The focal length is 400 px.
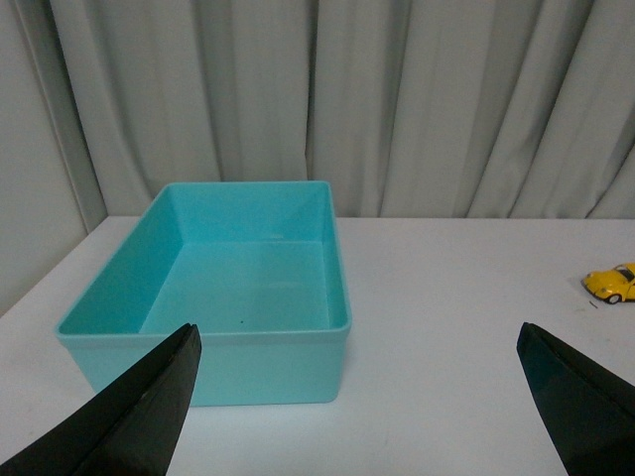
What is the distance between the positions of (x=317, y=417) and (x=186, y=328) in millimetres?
305

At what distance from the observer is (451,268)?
1.902 feet

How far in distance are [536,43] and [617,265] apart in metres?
0.347

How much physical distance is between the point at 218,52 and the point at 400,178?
0.324 m

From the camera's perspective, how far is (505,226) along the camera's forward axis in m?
0.694

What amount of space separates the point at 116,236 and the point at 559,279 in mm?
690

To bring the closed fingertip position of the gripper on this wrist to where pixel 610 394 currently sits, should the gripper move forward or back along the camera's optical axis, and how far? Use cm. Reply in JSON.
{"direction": "back", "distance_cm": 2.8}

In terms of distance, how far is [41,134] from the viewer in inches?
21.09

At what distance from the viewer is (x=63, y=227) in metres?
0.582

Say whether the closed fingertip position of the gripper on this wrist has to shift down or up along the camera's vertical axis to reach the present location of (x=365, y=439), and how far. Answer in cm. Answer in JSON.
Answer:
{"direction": "down", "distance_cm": 15.1}

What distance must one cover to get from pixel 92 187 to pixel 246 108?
0.289m

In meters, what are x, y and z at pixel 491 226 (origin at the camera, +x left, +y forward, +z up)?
(-0.307, 0.694, 0.030)

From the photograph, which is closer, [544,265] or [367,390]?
[367,390]

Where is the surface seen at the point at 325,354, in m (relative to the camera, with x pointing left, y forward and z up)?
(-0.007, 0.315, -0.088)

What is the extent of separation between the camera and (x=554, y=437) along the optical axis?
88 mm

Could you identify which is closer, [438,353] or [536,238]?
[438,353]

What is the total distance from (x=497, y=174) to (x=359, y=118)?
245mm

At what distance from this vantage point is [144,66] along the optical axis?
54.7 centimetres

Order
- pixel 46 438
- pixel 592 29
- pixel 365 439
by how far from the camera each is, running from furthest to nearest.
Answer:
pixel 592 29 > pixel 365 439 > pixel 46 438

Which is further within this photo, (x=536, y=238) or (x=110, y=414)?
(x=536, y=238)

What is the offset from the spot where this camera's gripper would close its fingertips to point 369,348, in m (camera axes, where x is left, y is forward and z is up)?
(-0.049, 0.336, -0.094)

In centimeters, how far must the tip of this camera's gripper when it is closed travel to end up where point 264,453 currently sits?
28.4

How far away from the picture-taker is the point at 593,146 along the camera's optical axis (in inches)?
23.41

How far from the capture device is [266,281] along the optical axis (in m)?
0.538

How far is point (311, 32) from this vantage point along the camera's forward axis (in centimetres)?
51.8

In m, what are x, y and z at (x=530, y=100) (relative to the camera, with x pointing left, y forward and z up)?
(-0.307, 0.565, 0.206)

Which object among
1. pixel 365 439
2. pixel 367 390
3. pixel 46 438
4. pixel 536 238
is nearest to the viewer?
pixel 46 438
